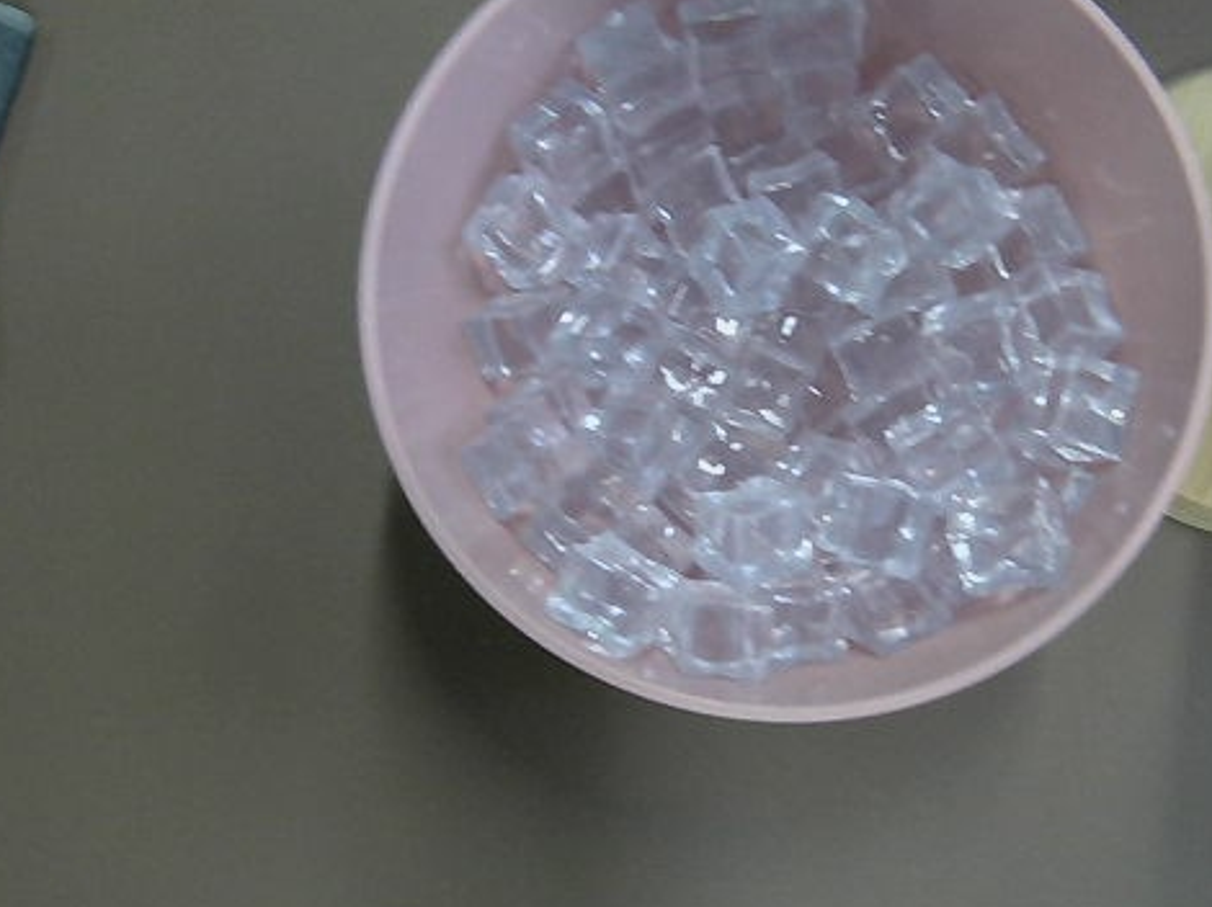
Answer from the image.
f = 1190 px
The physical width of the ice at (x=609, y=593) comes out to 1.1 inches.
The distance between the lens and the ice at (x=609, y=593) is 11.4 inches.
